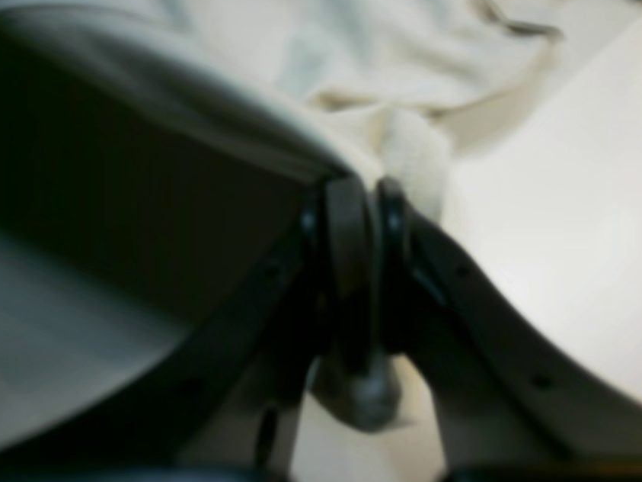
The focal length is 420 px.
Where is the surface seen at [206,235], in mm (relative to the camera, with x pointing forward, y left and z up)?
(221, 58, 3)

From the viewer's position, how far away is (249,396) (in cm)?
6.6

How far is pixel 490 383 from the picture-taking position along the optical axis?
5.9cm

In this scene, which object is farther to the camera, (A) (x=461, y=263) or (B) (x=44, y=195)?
(B) (x=44, y=195)

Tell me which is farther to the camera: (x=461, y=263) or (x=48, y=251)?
(x=48, y=251)

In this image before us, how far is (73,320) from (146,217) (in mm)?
67

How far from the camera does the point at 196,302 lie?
0.220m

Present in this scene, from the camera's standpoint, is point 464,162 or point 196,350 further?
point 464,162

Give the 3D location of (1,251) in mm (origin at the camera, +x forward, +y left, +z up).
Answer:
(221, 154, -5)

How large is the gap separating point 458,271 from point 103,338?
205 mm

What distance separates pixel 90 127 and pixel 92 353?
0.376 feet

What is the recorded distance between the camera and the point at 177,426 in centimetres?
5.2

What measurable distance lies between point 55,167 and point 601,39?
15.90 inches

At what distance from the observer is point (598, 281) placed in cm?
27.8

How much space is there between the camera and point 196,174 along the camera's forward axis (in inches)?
8.70

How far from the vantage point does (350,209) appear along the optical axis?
0.311 feet

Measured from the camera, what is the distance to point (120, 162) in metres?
0.220

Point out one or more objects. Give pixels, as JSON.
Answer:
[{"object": "t-shirt", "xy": [338, 24]}]
